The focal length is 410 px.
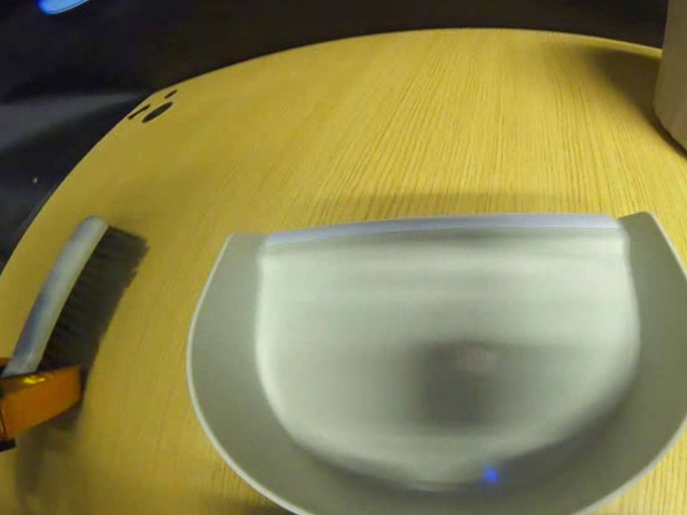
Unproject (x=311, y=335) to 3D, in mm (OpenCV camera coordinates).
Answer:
(-15, 40, 181)

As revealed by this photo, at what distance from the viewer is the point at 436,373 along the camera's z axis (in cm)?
15.5

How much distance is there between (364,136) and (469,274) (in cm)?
17.2

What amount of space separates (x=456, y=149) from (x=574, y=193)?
0.086 m

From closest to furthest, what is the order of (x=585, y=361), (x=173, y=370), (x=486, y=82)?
(x=585, y=361)
(x=173, y=370)
(x=486, y=82)

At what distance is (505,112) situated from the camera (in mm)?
272

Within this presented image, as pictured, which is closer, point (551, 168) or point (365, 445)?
point (365, 445)

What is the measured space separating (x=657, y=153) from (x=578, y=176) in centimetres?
7.8

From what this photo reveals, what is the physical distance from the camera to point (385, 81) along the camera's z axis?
0.347 metres

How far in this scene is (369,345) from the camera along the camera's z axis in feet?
0.560

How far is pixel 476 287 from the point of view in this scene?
169mm

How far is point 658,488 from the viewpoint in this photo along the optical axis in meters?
0.100

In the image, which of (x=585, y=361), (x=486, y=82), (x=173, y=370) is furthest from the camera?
(x=486, y=82)

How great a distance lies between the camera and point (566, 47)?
13.24 inches

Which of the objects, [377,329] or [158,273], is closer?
[377,329]

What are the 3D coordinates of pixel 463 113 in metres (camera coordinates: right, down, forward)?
(0.083, -0.130, 0.282)

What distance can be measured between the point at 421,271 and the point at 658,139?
0.226m

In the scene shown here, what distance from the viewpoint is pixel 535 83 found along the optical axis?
29.2 cm

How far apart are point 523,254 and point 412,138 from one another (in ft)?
0.487

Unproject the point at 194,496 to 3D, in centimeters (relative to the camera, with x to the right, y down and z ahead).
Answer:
(-9.0, 13.4, 16.7)

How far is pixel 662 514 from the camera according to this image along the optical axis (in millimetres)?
92

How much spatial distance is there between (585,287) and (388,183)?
14.3 cm

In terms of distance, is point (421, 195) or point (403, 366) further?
point (421, 195)
